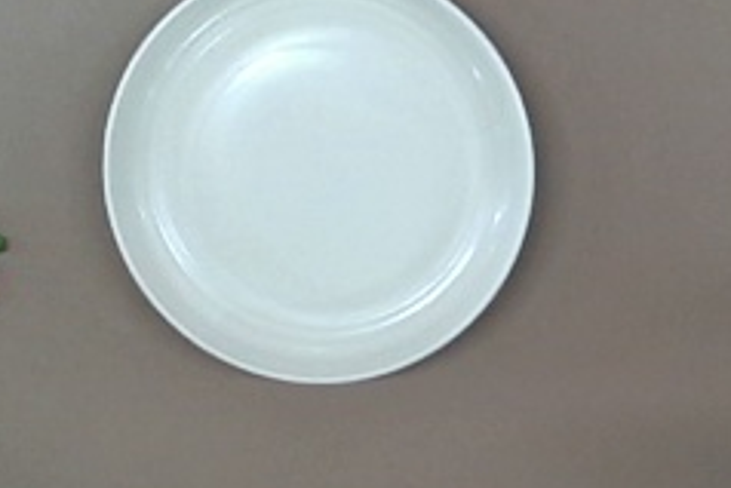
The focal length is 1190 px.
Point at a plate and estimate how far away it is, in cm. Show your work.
Position in the image: (317, 142)
Edges: (105, 170), (532, 170)
Apparent size = 532 − 105 = 427 px
Physical size ≈ 20.0 cm
Distance from the camera = focal length × physical size / apparent size = 1190 × 20.0 / 427 = 55.7 cm
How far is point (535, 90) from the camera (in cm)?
56.7
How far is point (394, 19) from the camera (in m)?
0.55
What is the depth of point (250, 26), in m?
0.55
